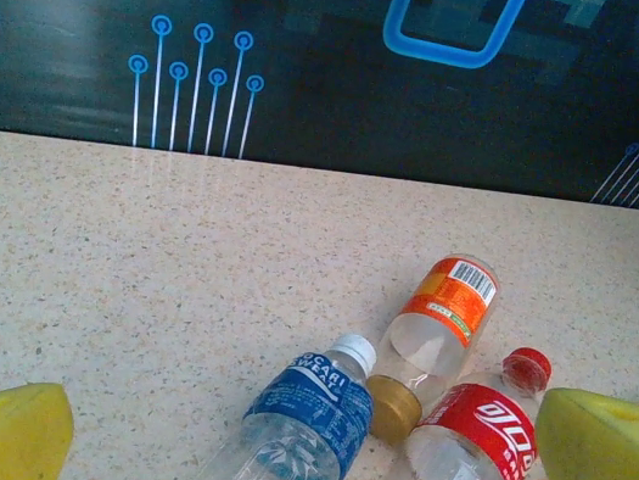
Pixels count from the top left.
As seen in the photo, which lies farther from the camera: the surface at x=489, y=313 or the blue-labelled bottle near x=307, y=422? The surface at x=489, y=313.
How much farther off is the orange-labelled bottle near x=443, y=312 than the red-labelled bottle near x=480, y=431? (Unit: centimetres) ~6.9 centimeters.
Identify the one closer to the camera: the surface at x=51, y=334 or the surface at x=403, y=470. The surface at x=403, y=470.
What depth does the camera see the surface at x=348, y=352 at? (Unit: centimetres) ~29.8 centimeters.
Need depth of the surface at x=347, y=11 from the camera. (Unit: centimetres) ~43.5 centimeters.
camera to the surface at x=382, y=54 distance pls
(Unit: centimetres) ~47.0 centimeters.
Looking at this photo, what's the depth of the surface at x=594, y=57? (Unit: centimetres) ~52.6 centimeters.
